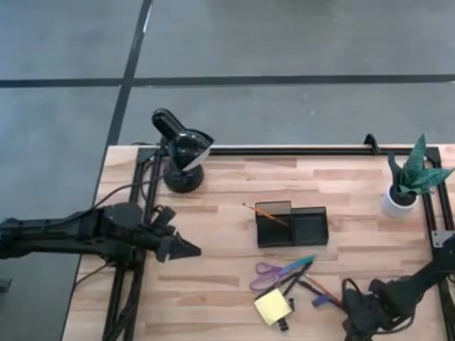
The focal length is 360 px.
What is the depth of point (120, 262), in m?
0.911
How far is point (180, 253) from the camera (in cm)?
84.3
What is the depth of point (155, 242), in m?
0.823
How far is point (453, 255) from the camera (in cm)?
66.2
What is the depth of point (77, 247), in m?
0.883
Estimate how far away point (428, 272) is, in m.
0.690
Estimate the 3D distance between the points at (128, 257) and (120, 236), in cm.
13.9
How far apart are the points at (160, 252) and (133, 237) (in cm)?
8.9
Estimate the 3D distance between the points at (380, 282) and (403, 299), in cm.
20.6
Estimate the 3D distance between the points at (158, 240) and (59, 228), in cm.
20.9
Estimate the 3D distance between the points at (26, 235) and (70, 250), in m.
0.122
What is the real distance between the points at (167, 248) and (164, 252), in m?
0.008
